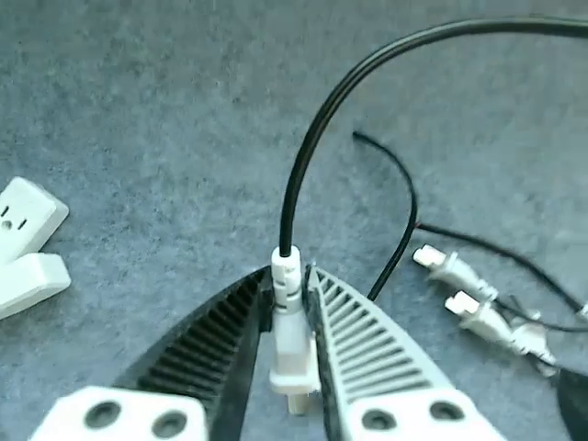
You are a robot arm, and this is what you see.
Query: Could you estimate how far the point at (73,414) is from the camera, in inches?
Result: 2.8 inches
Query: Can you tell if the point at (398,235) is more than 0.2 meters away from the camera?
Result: yes
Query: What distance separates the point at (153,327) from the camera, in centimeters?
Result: 24.2 centimeters
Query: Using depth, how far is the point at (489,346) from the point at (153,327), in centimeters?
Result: 21.0 centimeters
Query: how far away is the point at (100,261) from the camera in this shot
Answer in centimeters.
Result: 24.1 centimeters
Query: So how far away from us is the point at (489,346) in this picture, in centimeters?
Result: 26.9 centimeters
